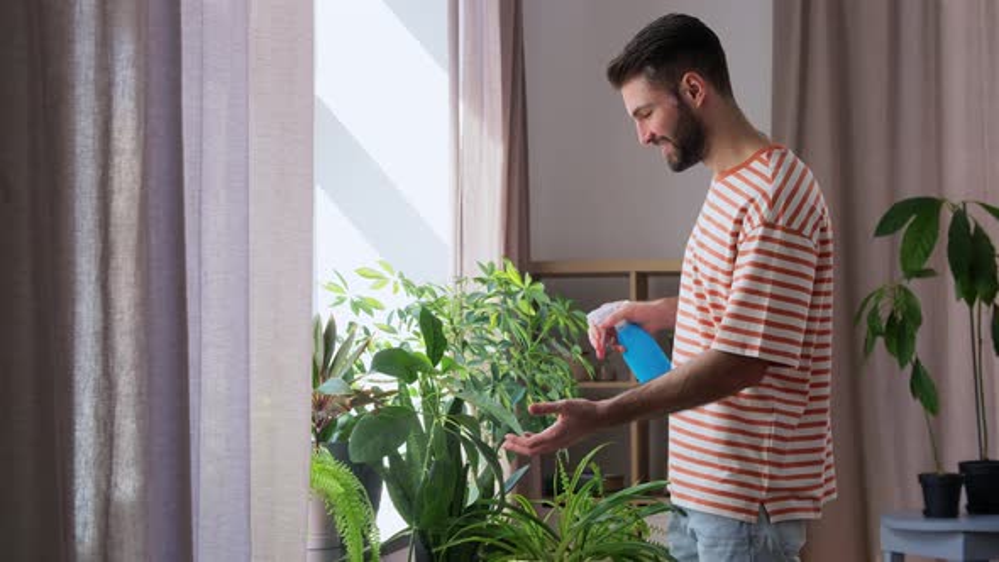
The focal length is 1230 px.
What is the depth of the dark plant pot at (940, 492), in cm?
359.4
